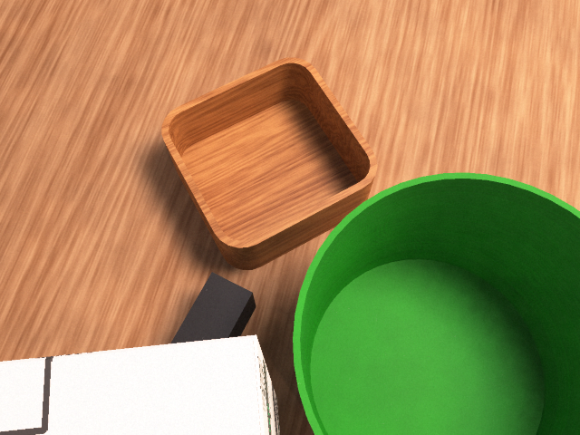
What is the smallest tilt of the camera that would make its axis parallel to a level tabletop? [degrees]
69

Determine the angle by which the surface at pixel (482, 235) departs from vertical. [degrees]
5

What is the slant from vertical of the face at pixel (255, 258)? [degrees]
0

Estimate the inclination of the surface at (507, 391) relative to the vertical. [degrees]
90

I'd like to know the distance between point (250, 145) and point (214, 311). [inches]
5.2

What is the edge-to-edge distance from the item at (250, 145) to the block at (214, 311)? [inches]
0.6

